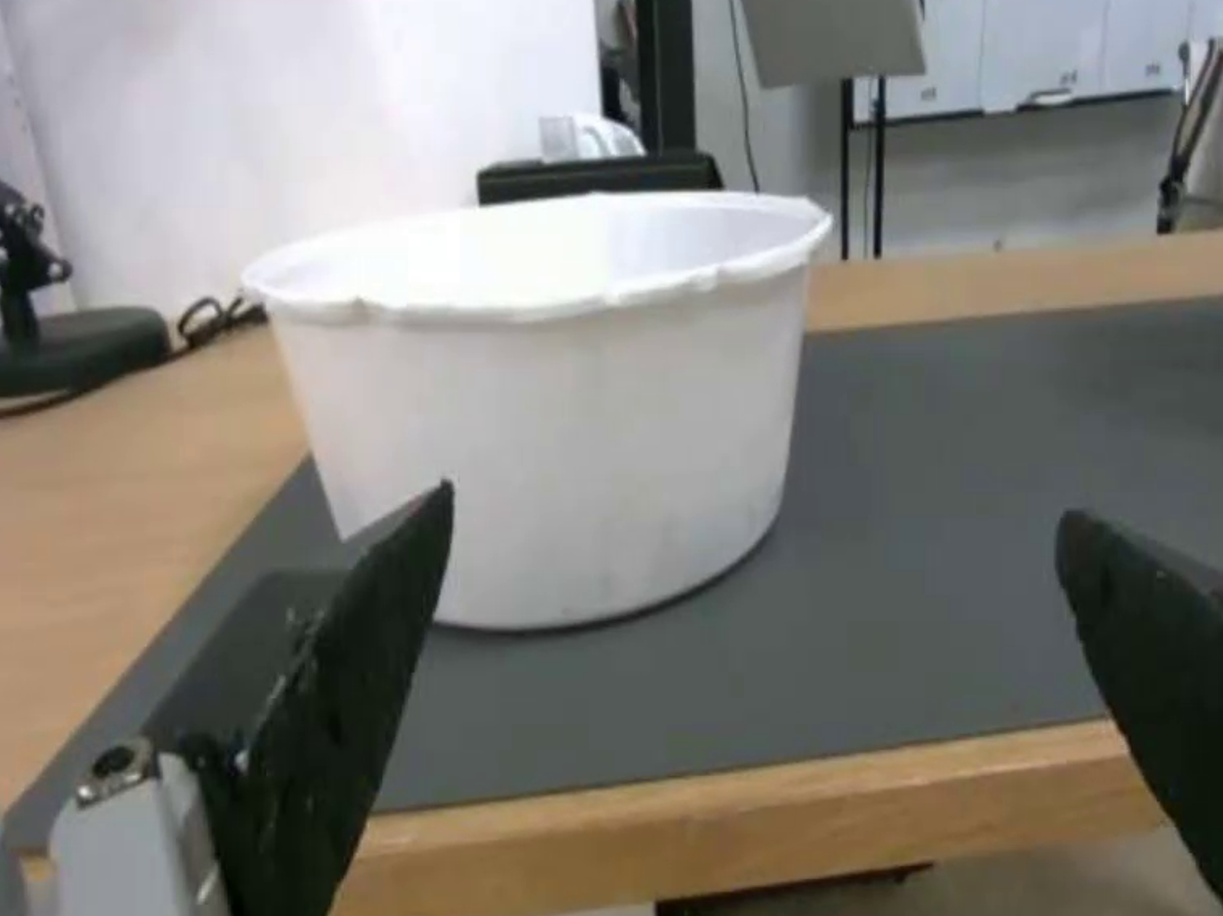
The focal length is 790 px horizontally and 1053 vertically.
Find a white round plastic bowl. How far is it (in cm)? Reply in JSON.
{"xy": [581, 358], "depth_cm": 24.7}
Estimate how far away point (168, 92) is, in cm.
75.9
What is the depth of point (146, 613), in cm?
32.5
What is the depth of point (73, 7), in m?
0.733
